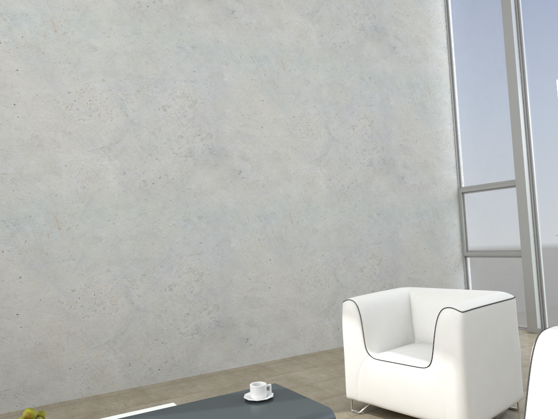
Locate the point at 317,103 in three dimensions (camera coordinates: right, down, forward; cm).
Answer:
(40, -108, 491)

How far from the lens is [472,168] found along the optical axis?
578cm

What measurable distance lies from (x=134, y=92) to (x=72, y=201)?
1.01 m

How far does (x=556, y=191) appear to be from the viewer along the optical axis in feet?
16.2

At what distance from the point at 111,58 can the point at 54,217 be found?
4.43 ft

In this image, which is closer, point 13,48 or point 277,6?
point 13,48

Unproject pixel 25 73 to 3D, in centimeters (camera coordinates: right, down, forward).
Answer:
(-186, -99, 354)

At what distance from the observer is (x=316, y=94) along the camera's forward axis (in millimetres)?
4911

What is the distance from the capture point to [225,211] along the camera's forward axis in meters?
4.29

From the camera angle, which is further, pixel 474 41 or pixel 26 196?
pixel 474 41

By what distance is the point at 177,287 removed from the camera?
4008mm

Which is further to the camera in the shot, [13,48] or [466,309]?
[13,48]

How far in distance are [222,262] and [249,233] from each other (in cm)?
37

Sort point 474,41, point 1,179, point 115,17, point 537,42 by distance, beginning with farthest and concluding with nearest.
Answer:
point 474,41, point 537,42, point 115,17, point 1,179

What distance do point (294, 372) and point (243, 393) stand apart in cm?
182

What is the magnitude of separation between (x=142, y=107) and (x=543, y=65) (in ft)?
13.4

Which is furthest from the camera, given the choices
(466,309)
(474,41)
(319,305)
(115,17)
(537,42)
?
(474,41)

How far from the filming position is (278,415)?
75.9 inches

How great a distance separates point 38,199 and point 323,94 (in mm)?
2859

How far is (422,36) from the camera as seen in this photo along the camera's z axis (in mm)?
5798

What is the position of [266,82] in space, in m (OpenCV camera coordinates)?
(-0.12, -1.21, 4.61)

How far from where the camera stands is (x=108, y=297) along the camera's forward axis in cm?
372

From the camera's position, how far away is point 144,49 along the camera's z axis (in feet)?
13.2
